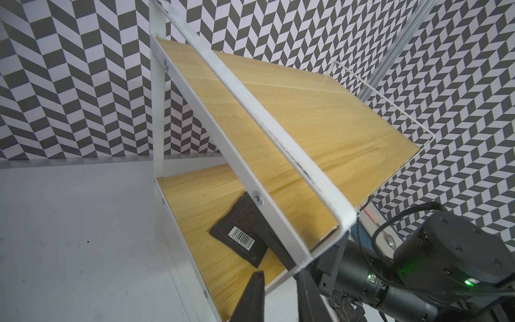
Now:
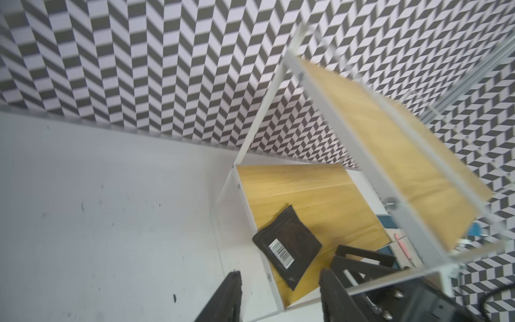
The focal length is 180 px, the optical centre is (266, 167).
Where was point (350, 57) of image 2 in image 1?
[276, 38]
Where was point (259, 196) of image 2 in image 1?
[189, 207]
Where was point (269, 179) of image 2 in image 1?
[202, 185]
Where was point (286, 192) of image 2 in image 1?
[225, 194]
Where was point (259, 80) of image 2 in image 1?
hidden
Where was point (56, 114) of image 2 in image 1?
out of view
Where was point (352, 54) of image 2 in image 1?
[278, 34]
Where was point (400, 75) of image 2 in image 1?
[332, 49]
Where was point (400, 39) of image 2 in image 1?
[322, 12]
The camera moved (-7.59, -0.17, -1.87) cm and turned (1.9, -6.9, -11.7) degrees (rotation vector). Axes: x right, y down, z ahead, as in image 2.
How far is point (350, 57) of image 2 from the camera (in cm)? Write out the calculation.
Match in image 1: (276, 38)
Lens distortion: small, but non-square pixels can throw off triangulation
Depth by eye ≈ 44.7 cm
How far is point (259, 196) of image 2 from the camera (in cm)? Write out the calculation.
Match in image 1: (189, 207)
Lens distortion: small
Without the rotation = (189, 207) rotated by (-1.9, 6.9, 11.7) degrees = (206, 198)
Disparity in x = 206 - 259 = -53 px
Pixels from centre = 206 - 266 = -60 px
Depth = (focal length × move right - pixels from centre × move ahead) / disparity = (180 × (-7.59) - (-60) × (-1.87)) / (-53) = (-1366.2 - 112.2) / (-53) = -1478.4 / (-53) = 27.9 cm
